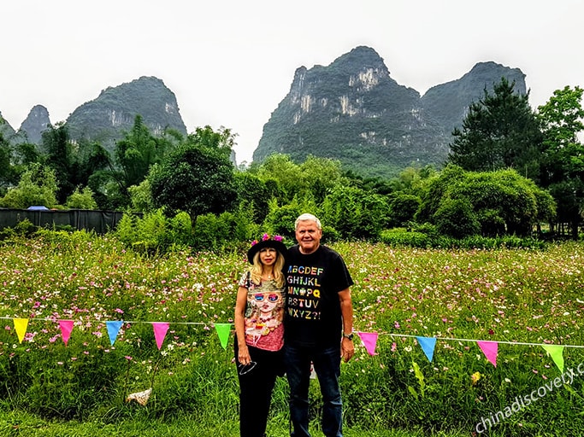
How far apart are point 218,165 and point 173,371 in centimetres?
979

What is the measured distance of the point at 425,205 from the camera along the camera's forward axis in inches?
782

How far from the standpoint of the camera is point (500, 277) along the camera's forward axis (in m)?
6.58

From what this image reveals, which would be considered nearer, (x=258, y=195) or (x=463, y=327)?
(x=463, y=327)

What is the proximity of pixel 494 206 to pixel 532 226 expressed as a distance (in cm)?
318

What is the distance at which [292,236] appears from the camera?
1271 centimetres

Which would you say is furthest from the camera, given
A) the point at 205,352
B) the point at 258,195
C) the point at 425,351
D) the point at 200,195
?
the point at 258,195

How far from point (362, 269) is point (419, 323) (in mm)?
2814

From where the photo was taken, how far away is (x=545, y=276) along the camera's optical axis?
6.64 m

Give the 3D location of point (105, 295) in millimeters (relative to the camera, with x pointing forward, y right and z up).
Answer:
(4948, -2651, -1099)

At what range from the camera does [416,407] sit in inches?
118

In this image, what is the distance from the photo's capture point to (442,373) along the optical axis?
3.19 meters

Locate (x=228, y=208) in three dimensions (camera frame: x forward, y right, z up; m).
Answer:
(12.35, -2.23, 0.34)

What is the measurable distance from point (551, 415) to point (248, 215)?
39.0ft

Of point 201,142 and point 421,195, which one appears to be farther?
point 201,142

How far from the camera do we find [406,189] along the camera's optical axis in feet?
120

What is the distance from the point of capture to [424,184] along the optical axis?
97.9ft

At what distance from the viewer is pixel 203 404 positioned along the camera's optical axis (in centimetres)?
302

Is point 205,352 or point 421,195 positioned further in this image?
point 421,195

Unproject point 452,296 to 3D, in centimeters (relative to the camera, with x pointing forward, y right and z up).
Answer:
(546, 243, -119)

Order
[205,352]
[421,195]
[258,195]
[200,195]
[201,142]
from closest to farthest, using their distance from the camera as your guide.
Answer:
[205,352] → [200,195] → [258,195] → [421,195] → [201,142]

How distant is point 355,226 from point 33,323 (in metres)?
12.6

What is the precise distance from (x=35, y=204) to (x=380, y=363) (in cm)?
2572
